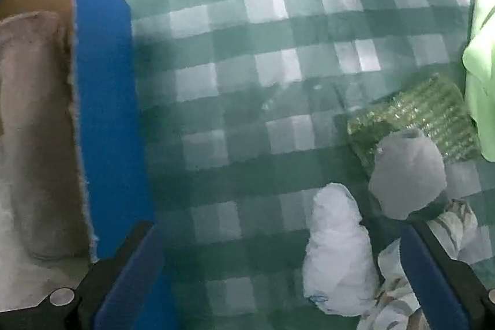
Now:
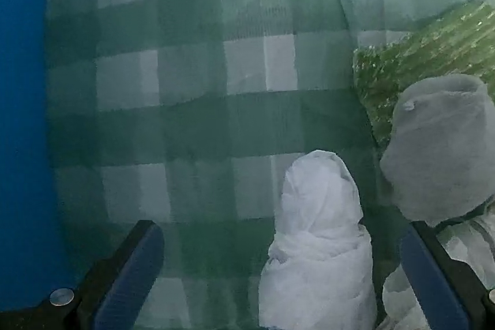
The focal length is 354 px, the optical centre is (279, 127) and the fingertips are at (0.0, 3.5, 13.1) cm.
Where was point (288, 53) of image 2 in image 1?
[308, 126]
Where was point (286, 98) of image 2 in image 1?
[309, 154]
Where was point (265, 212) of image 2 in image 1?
[303, 226]
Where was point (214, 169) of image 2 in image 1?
[268, 201]
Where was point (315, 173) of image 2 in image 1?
[331, 195]
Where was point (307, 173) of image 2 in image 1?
[326, 196]
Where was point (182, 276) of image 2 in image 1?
[249, 275]
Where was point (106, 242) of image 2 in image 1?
[195, 257]
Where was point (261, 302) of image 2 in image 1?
[305, 279]
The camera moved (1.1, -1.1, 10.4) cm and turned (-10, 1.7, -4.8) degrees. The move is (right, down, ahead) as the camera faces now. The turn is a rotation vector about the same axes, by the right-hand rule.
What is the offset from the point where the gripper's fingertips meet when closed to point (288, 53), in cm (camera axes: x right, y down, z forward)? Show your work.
Match in image 1: (308, 126)
Lens distortion: too large to triangulate
Depth by eye ~ 17.0 cm
Right of the camera = (x - centre x) * depth / focal length = (288 - 279) * 17.0 / 354 = 0.4 cm
Down from the camera = (y - centre y) * depth / focal length = (53 - 127) * 17.0 / 354 = -3.6 cm
Offset = (right, down, depth) - fingertips = (0.4, -3.6, 17.0) - (0.0, 3.5, 13.1) = (0.4, -7.1, 3.9) cm
Between the fingers? no
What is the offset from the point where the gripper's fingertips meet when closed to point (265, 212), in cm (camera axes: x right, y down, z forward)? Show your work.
Match in image 1: (303, 226)
Lens distortion: small
With the camera's turn undone = (303, 226) rotated by (10, -1.7, 4.8) degrees = (286, 163)
Shift in y = 163 - 212 = -49 px
Pixels from centre = 163 - 127 = 36 px
Depth = (focal length * move down - pixels from centre * move ahead) / shift = (354 * (-1.1) - 36 * 10.4) / (-49) = (-389.4 - 374.4) / (-49) = -763.8 / (-49) = 15.6 cm
Right of the camera = (x - centre x) * depth / focal length = (265 - 279) * 15.6 / 354 = -0.6 cm
Down from the camera = (y - centre y) * depth / focal length = (212 - 127) * 15.6 / 354 = 3.7 cm
Offset = (right, down, depth) - fingertips = (-0.6, 3.7, 15.6) - (0.0, 3.5, 13.1) = (-0.6, 0.2, 2.5) cm
Between the fingers? no
